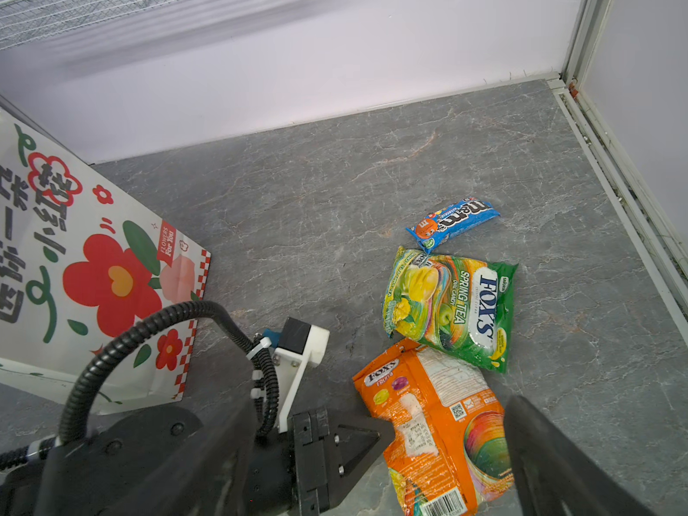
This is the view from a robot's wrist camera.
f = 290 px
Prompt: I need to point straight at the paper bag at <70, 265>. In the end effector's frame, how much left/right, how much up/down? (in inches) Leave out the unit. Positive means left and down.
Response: [11.4, 2.1]

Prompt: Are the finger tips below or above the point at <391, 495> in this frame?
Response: above

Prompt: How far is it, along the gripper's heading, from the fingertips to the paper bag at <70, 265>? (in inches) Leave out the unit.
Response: 7.1

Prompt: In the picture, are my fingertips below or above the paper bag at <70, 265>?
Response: below

